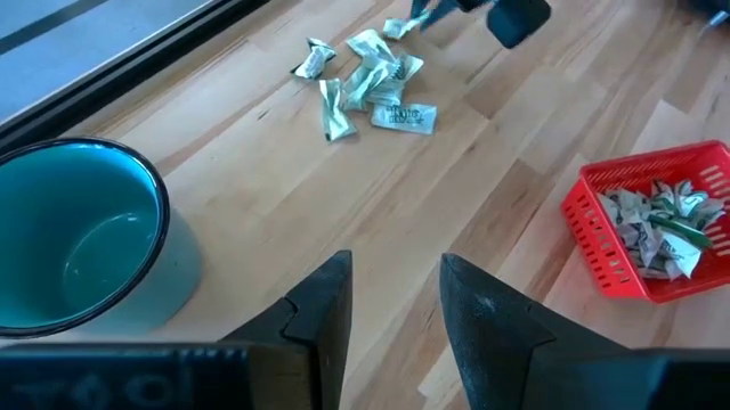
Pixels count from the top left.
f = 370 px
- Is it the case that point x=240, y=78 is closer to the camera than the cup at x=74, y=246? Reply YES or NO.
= NO
